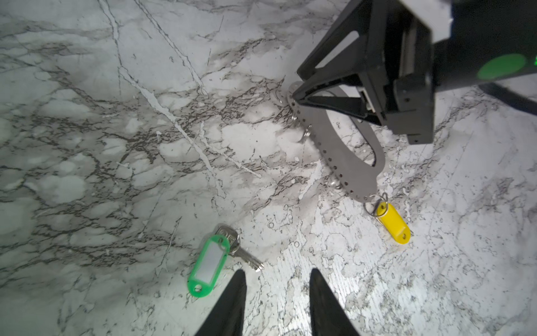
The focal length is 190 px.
Question: If I rotate the picture 90 degrees clockwise, is the gripper above or below the yellow plastic tag at [393, 223]?
Answer: above

Question: If the arm carries something sideways from the green plastic tag at [207, 263] to the yellow plastic tag at [393, 223], which direction does it move across the picture, right or left?
Answer: right

